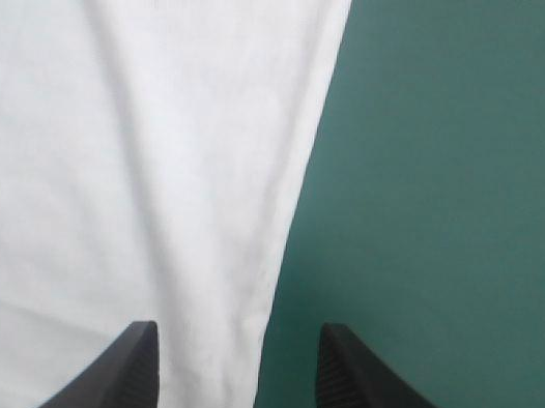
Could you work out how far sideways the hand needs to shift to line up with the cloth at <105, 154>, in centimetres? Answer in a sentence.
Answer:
To be in line with the cloth at <105, 154>, the fingertips should slide 6.1 cm to the left.
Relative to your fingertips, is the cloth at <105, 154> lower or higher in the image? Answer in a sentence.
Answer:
The cloth at <105, 154> is higher in the image.
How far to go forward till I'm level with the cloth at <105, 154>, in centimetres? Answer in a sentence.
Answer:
Counting only the direction the gripper points, the cloth at <105, 154> is ahead of the jaw tips by 13.2 cm.
